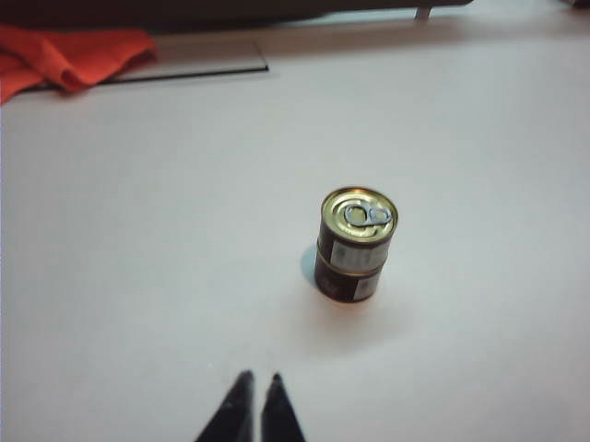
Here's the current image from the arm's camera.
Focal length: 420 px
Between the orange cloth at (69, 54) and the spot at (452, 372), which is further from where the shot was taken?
orange cloth at (69, 54)
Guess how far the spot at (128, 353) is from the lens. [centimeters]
28
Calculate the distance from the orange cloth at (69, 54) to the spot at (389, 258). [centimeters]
48
